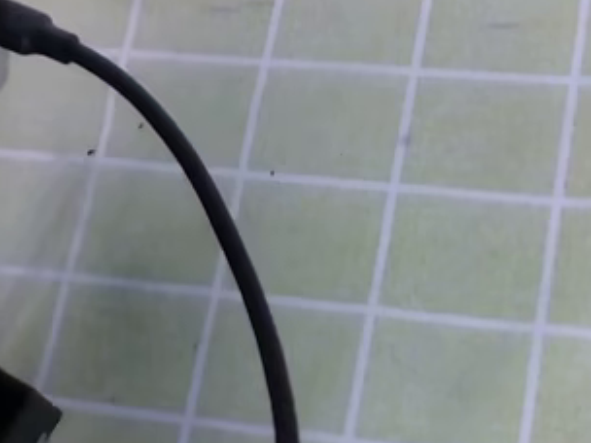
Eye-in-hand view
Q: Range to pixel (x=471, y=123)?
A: ~355mm
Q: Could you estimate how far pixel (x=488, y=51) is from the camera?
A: ~364mm
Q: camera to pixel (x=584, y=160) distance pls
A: ~344mm
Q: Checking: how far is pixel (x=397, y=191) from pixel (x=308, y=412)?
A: ~72mm
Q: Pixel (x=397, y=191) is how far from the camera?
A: ~351mm
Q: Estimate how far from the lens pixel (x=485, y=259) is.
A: ~337mm
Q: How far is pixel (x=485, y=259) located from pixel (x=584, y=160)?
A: ~41mm
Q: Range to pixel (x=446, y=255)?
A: ~340mm
